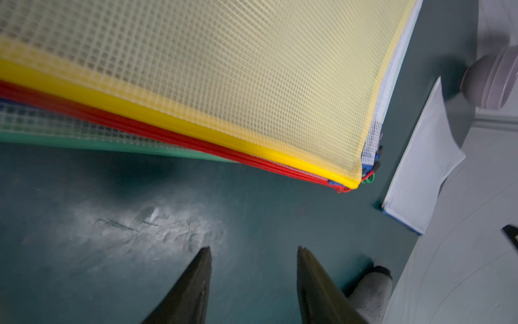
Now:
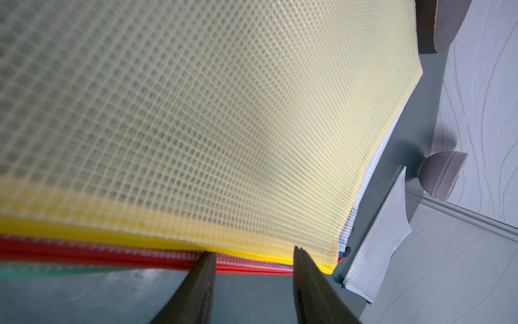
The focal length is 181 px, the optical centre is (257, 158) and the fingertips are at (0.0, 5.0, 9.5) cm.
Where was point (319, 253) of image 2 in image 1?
[338, 166]
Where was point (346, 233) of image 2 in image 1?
[372, 147]
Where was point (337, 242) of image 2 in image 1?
[360, 158]
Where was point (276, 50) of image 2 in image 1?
out of view
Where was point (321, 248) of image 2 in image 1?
[341, 163]
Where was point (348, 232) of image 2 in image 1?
[374, 147]
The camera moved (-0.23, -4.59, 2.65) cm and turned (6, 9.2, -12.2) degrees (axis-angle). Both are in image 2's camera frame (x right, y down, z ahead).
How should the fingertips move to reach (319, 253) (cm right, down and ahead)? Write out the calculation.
Match in image 1: (338, 166)
Lens distortion: small, but non-square pixels can throw off triangulation
Estimated depth ≈ 16.9 cm
Right of the camera ≈ 5.8 cm
Down from the camera ≈ 8.2 cm
From the fingertips = (right, down, depth) - fingertips = (5.8, 8.2, 16.9) - (0.0, 5.0, 9.5) = (5.8, 3.2, 7.4) cm
Between the fingers? no
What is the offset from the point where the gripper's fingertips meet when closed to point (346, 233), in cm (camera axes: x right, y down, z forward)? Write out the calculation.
Match in image 1: (372, 147)
Lens distortion: small, but non-square pixels can throw off triangulation
Estimated depth ≈ 21.0 cm
Right of the camera ≈ 10.4 cm
Down from the camera ≈ 8.1 cm
From the fingertips = (right, down, depth) - fingertips = (10.4, 8.1, 21.0) - (0.0, 5.0, 9.5) = (10.4, 3.1, 11.5) cm
Between the fingers? no
